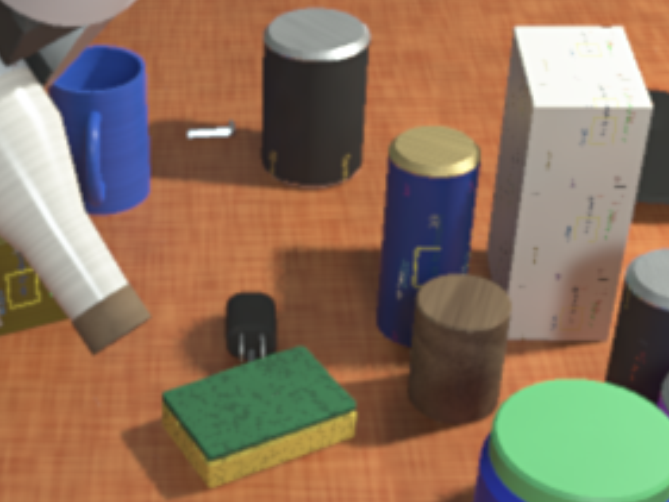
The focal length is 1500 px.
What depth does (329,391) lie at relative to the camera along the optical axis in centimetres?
86.7

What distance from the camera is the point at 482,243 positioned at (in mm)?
1041

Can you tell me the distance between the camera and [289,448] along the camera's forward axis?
33.39 inches

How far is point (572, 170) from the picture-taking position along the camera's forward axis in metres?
0.886

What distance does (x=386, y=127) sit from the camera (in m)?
1.165
